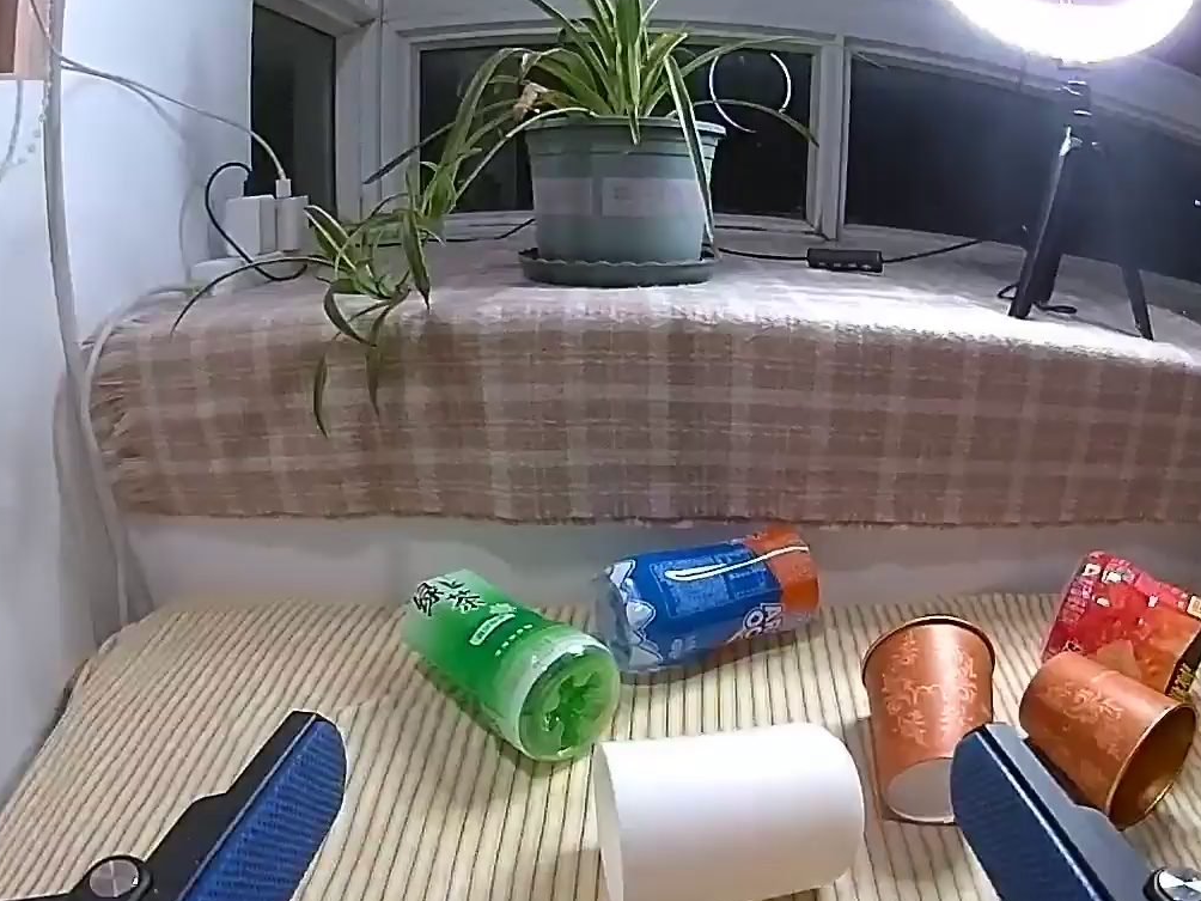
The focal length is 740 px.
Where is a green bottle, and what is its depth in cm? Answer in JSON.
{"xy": [541, 680], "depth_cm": 32.7}
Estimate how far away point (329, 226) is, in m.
0.378
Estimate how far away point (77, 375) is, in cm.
40.2
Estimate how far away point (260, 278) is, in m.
0.554
